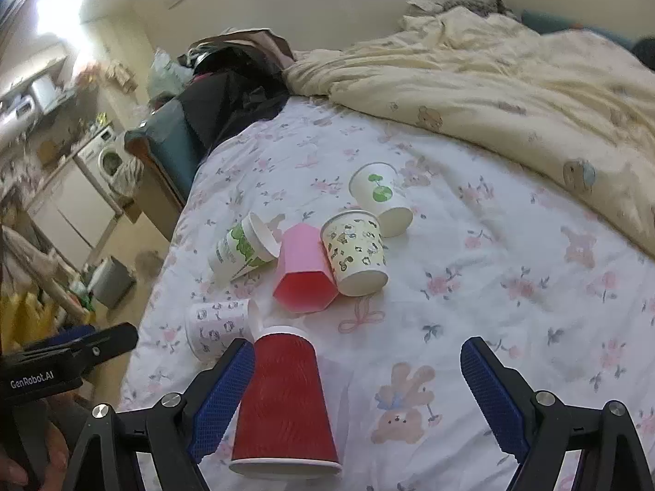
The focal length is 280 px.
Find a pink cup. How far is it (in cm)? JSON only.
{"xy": [306, 284], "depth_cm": 28.3}
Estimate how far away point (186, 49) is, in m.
1.041
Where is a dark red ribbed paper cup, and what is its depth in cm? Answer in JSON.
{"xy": [282, 428], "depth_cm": 16.6}
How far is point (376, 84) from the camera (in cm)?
54.1
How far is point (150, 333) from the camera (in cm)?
31.7
